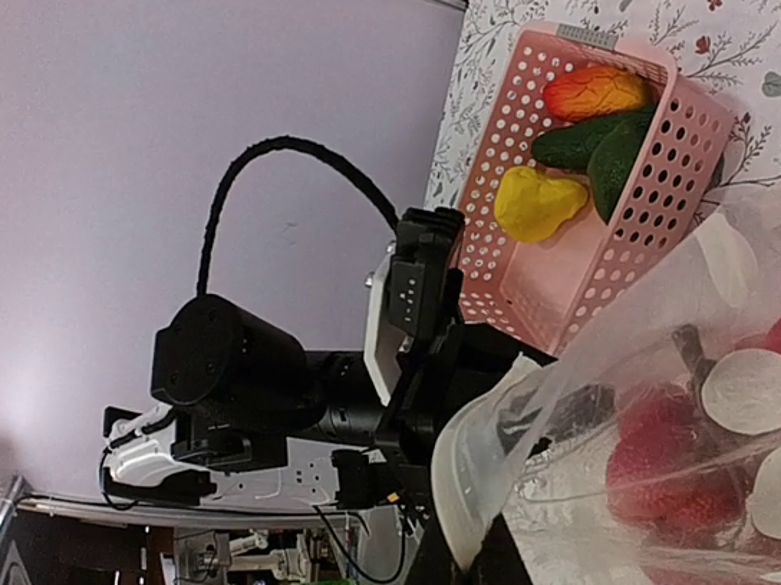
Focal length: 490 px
[request] Which side edge of the frame is the cucumber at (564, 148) farthest from: right or left?
A. left
B. right
[reply] A
[request] If this photo were rotated 180 degrees, which side would the pink basket at (539, 291) be on, right or left?
A. left
B. right
[reply] A
[request] To get the cucumber centred in the shot as soon as possible, should the camera turn right or left?
A. left
B. right
[reply] B
